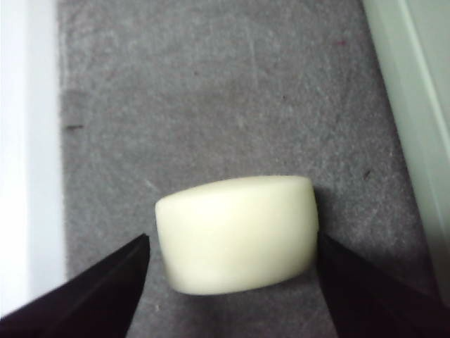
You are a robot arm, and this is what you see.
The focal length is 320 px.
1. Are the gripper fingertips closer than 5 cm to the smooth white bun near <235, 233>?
yes
